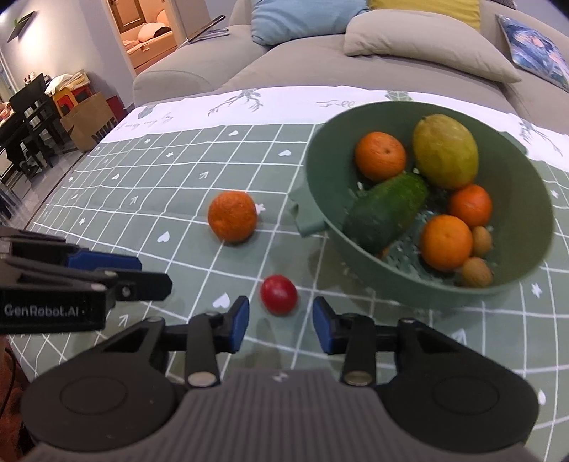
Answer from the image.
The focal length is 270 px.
Input: Is pulling the cucumber seen at x=386, y=211 to the right in the photo a way to move it away from the small red fruit seen at x=278, y=294?
Output: yes
Input: From the camera's view, which side of the small red fruit seen at x=278, y=294 should I push, left or right, to slide it away from the cucumber seen at x=386, y=211?
Output: right
